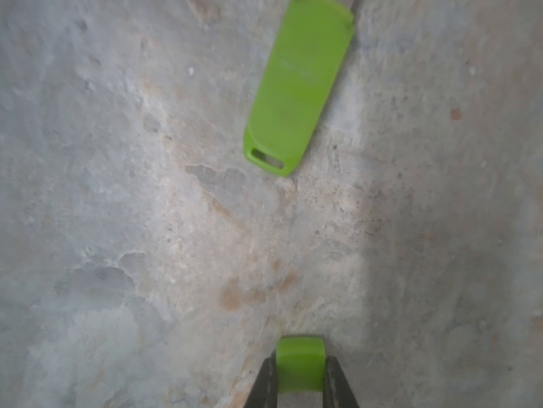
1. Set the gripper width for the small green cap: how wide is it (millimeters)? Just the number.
17
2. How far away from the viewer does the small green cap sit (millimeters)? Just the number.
87
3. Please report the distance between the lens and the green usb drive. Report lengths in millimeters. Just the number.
70
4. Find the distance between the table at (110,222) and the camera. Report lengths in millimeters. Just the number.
83
